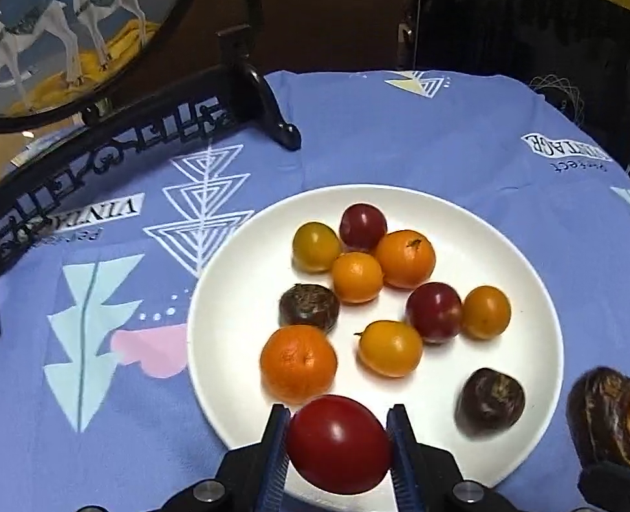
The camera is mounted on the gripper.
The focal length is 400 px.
> The spot at pixel <209, 450>: more than 10 centimetres from the lens or not?
a. No
b. Yes
b. Yes
> Range to the spot at pixel <92, 300>?
a. 17.5 centimetres
b. 5.9 centimetres
c. 30.3 centimetres
d. 10.2 centimetres
c. 30.3 centimetres
> What's the camera's distance to the spot at pixel <107, 468>?
a. 57.2 centimetres
b. 34.9 centimetres
c. 13.0 centimetres
d. 21.3 centimetres
d. 21.3 centimetres
> Judging from the image, how far is the spot at pixel <349, 379> from the spot at pixel <299, 227>?
a. 8.1 centimetres
b. 11.6 centimetres
b. 11.6 centimetres
> Find the depth of the spot at pixel <299, 227>.
a. 15.9 centimetres
b. 54.6 centimetres
c. 29.4 centimetres
c. 29.4 centimetres
> Looking at this photo, would you say the spot at pixel <541, 283> is nearer to the camera than the spot at pixel <6, 296>?
a. No
b. Yes
b. Yes
> How much distance lies between the spot at pixel <92, 300> and the spot at pixel <107, 468>, point to point?
a. 22.9 centimetres
b. 36.2 centimetres
c. 57.1 centimetres
d. 14.6 centimetres
d. 14.6 centimetres
